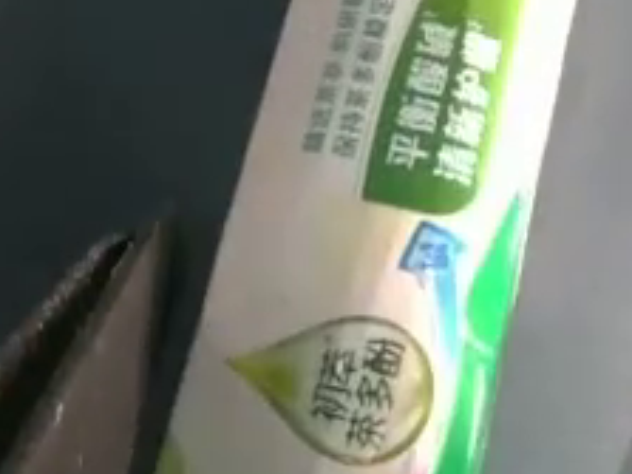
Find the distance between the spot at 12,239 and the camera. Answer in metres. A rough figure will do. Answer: I'd estimate 0.17 metres.
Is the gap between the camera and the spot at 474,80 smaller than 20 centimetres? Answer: yes
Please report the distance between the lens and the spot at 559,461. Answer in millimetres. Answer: Estimated at 152 millimetres.
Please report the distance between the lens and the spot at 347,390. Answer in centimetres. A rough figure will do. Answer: That's 11 centimetres.
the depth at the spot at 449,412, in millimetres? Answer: Estimated at 105 millimetres.
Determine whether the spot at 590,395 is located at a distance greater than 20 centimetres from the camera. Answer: no
